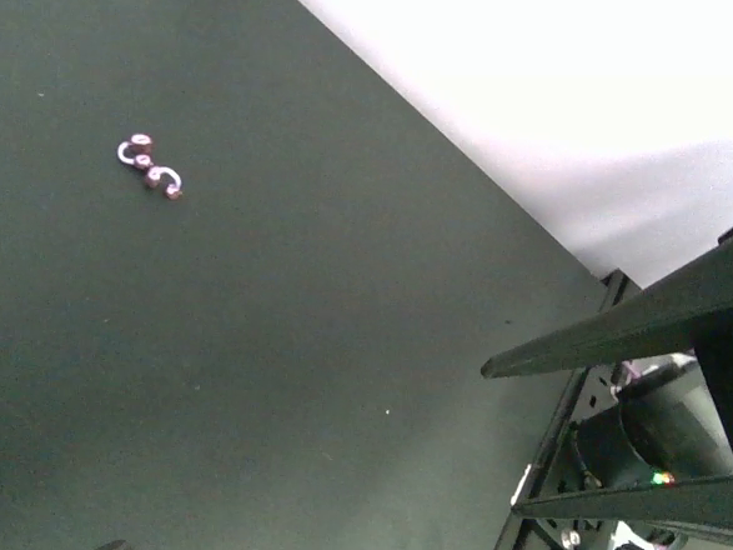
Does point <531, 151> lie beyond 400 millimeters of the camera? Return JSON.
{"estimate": true}
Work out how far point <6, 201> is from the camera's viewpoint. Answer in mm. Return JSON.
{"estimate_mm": 364}
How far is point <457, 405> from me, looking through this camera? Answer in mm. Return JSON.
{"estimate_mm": 452}
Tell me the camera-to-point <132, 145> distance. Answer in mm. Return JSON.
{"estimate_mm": 432}
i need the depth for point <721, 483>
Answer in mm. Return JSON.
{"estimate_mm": 121}
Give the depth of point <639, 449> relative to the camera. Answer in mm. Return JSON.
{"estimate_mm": 406}
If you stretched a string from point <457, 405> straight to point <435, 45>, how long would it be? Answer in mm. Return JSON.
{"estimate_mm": 473}
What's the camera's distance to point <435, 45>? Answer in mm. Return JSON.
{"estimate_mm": 697}
